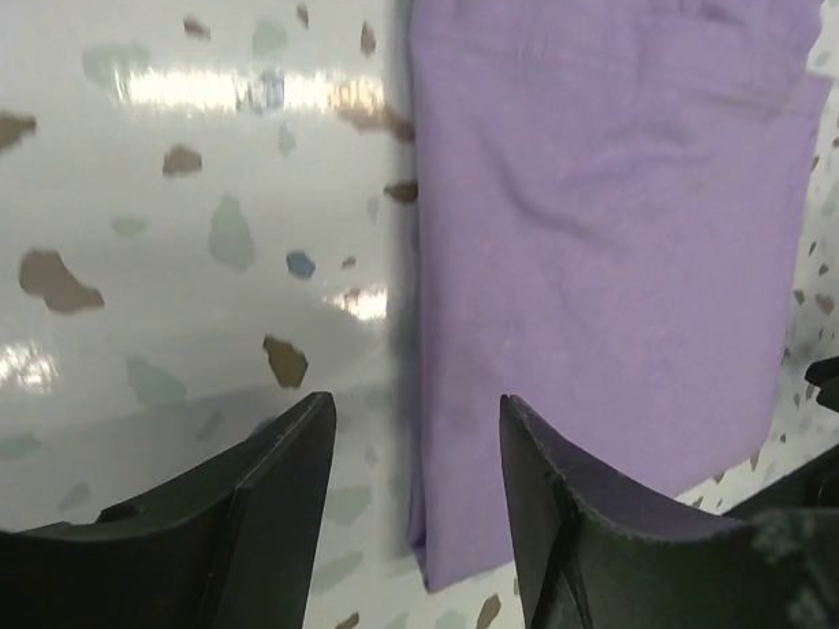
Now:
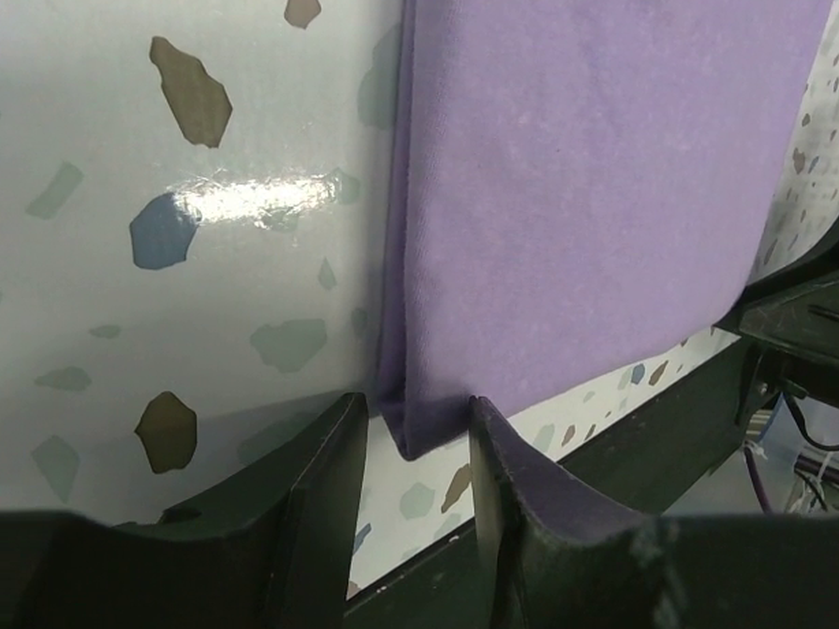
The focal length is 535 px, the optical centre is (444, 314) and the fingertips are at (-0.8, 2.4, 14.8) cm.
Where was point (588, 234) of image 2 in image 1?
[575, 410]
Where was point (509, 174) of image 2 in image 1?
[498, 381]
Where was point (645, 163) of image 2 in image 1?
[622, 352]
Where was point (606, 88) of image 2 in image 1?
[576, 308]
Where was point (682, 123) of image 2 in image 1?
[655, 317]
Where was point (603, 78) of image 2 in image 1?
[572, 302]
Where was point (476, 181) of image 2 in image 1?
[472, 388]
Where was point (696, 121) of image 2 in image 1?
[669, 312]
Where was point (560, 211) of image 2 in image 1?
[546, 399]
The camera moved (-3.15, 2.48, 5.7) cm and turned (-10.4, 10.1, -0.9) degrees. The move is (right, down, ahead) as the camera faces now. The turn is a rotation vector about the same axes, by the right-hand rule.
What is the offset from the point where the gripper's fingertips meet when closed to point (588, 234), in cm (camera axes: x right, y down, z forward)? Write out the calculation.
Match in image 1: (575, 410)
Lens distortion: small
With the camera's turn undone = (575, 410) rotated by (10.4, -10.1, 0.9) degrees = (476, 312)
Disparity in x = 476 - 588 = -112 px
Pixels from centre = 476 - 444 = 32 px
Depth = (focal length * move right - pixels from centre * move ahead) / disparity = (535 * (-3.15) - 32 * 5.7) / (-112) = (-1685.25 - 182.4) / (-112) = -1867.65 / (-112) = 16.7 cm
Right of the camera = (x - centre x) * depth / focal length = (588 - 444) * 16.7 / 535 = 4.5 cm
Down from the camera = (y - centre y) * depth / focal length = (234 - 314) * 16.7 / 535 = -2.5 cm
From the fingertips = (right, down, depth) - fingertips = (4.5, -2.5, 16.7) - (-0.8, 2.4, 14.8) = (5.3, -4.9, 1.9) cm
Between the fingers? no
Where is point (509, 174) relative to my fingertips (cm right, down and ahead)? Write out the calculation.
Match in image 1: (498, 381)
Lens distortion: small
With the camera's turn undone = (498, 381) rotated by (10.4, -10.1, 0.9) degrees = (403, 283)
Disparity in y = 283 - 174 = 109 px
Pixels from centre = 283 - 314 = -31 px
Depth = (focal length * move down - pixels from centre * move ahead) / disparity = (535 * 2.48 - (-31) * 5.7) / 109 = (1326.8 - (-176.7)) / 109 = 1503.5 / 109 = 13.8 cm
Right of the camera = (x - centre x) * depth / focal length = (509 - 444) * 13.8 / 535 = 1.7 cm
Down from the camera = (y - centre y) * depth / focal length = (174 - 314) * 13.8 / 535 = -3.6 cm
From the fingertips = (right, down, depth) - fingertips = (1.7, -3.6, 13.8) - (-0.8, 2.4, 14.8) = (2.5, -6.0, -1.0) cm
Between the fingers? no
